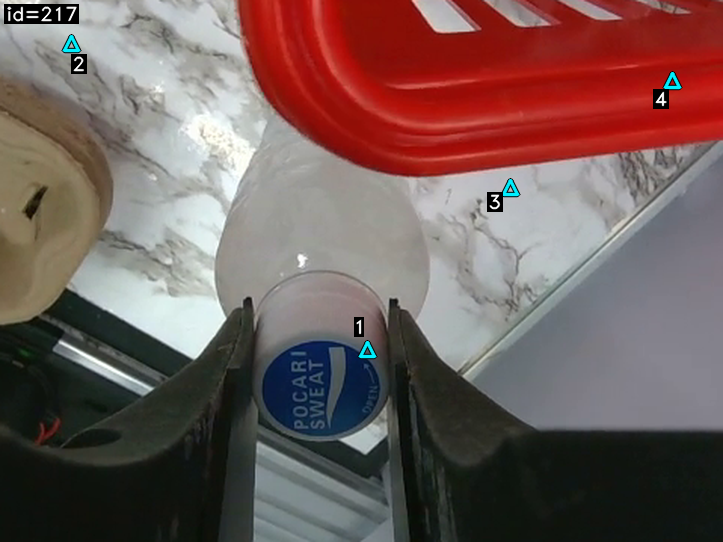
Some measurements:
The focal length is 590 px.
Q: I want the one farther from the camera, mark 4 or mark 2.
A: mark 2
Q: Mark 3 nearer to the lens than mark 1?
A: nope
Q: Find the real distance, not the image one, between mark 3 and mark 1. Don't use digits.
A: twenty-seven centimetres
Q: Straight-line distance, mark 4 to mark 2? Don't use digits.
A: twenty-nine centimetres
